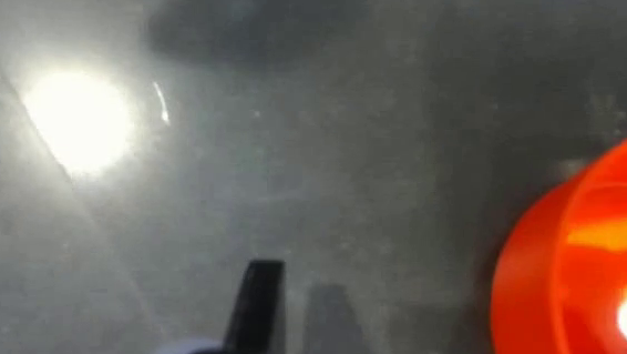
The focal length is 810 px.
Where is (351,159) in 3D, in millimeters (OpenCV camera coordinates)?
(10, -4, 199)

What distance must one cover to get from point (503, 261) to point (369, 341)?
0.039m

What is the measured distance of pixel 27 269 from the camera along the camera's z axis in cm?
19.8

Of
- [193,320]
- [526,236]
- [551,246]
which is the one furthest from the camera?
[193,320]

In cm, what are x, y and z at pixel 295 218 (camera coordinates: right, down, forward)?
(-0.4, 1.0, 19.8)

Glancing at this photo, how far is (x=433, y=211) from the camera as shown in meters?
0.197

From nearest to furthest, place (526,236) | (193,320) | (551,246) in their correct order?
(551,246)
(526,236)
(193,320)

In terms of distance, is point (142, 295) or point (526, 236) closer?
point (526, 236)

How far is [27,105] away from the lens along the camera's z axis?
7.91 inches

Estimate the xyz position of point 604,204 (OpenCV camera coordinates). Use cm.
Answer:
(6.8, 0.7, 18.7)

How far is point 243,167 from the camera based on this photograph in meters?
0.199

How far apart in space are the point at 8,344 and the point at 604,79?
0.519ft

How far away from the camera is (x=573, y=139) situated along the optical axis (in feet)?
0.650

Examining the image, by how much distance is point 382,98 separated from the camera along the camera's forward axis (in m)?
0.200

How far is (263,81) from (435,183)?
0.161 feet

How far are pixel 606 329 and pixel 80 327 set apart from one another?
125mm

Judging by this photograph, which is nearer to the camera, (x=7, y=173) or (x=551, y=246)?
(x=551, y=246)

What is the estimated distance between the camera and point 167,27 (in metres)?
0.202

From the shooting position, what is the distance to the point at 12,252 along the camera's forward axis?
0.649 ft

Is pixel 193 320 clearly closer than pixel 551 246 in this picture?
No

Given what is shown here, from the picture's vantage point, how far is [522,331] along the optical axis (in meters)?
0.161

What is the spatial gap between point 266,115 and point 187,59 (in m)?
0.024
